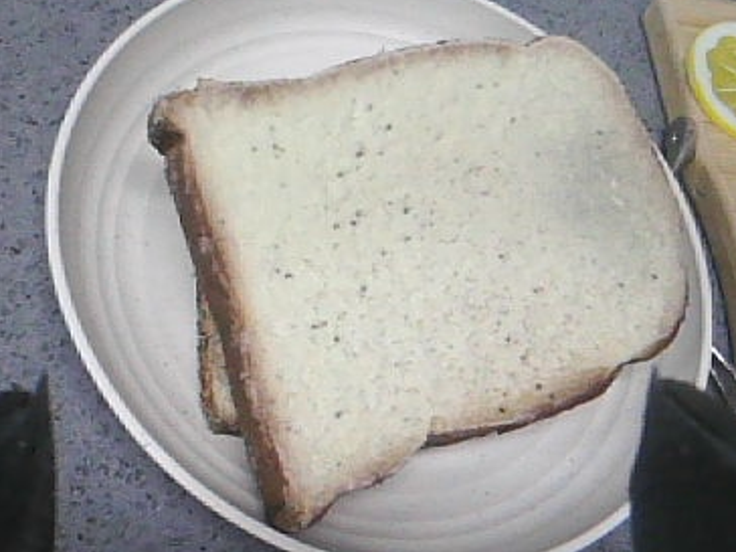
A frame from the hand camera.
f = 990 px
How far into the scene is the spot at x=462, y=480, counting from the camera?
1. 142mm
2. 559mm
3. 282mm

3. 282mm

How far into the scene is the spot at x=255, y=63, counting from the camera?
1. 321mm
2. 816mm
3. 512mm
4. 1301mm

1. 321mm

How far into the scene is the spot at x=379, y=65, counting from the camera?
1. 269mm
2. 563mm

1. 269mm

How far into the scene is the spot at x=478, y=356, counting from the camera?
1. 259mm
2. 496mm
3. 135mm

1. 259mm

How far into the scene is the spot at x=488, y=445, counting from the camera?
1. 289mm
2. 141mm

1. 289mm

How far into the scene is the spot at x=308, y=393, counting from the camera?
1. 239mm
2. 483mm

1. 239mm

